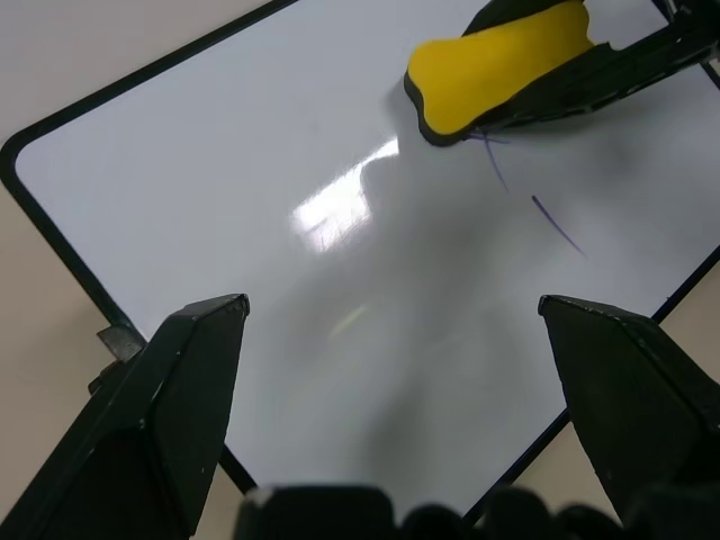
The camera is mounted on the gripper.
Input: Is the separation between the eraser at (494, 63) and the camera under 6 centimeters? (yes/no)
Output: no
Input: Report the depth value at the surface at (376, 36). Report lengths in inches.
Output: 7.0 inches
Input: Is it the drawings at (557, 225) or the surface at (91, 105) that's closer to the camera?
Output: the surface at (91, 105)
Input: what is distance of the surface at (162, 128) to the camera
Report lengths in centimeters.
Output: 15.1 centimeters
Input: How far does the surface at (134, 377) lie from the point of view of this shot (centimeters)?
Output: 6.3 centimeters
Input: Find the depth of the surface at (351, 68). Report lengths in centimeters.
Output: 17.2 centimeters
